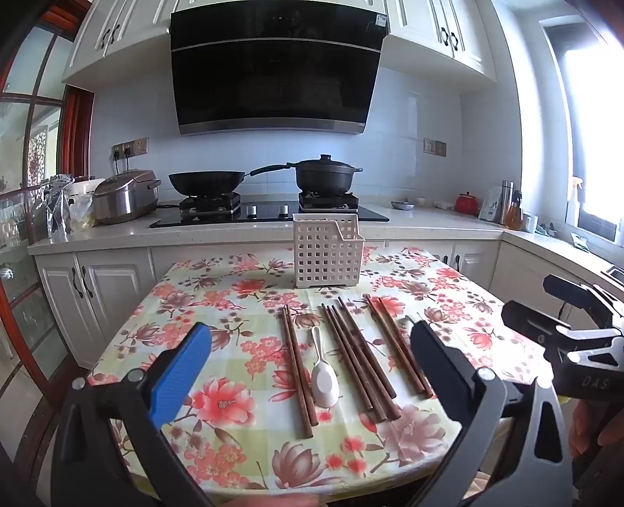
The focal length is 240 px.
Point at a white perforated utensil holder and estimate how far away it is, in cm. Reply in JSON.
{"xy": [327, 254], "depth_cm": 49.9}
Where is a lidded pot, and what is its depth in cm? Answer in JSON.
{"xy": [324, 176], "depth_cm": 83.1}
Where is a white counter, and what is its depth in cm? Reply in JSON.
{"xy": [117, 234], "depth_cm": 59.8}
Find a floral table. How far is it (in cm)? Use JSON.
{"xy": [218, 296], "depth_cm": 47.0}
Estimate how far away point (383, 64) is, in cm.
99.0
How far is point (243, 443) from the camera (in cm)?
18.5
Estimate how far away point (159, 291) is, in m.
0.47
